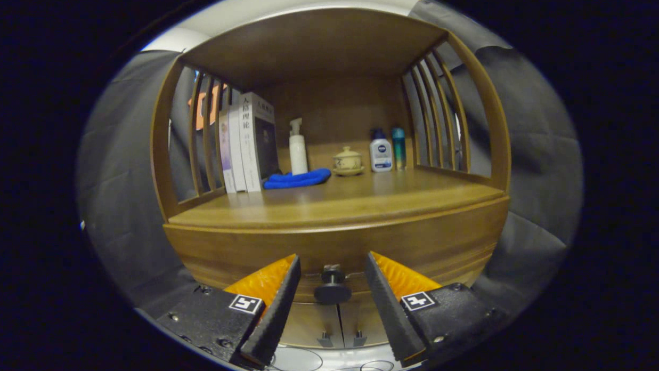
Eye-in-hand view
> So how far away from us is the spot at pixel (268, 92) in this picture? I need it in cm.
46.6
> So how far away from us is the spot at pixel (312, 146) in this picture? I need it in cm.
50.3
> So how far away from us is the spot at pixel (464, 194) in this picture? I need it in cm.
18.2
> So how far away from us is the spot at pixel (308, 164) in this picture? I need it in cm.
51.3
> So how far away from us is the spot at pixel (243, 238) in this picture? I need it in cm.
16.3
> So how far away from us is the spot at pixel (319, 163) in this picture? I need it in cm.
51.2
